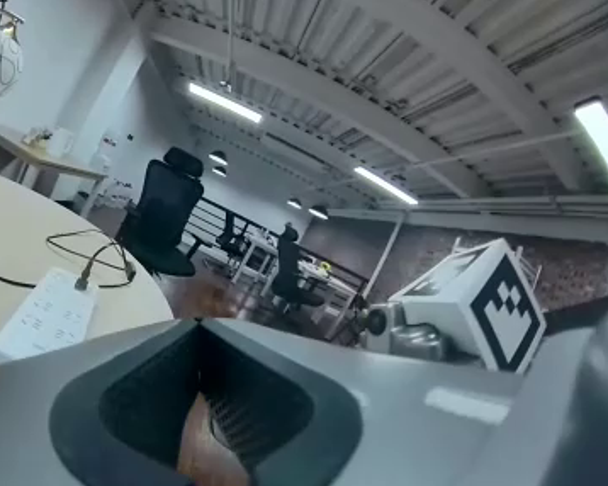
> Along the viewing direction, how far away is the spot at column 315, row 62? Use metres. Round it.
2.5
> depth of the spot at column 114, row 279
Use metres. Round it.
0.4
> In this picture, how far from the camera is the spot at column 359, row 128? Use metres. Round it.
2.9
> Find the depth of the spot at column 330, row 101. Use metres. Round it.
2.7
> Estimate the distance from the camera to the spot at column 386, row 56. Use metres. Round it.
2.1
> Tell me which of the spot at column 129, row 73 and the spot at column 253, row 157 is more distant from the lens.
spot at column 253, row 157
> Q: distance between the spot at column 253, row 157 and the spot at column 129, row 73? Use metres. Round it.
2.7
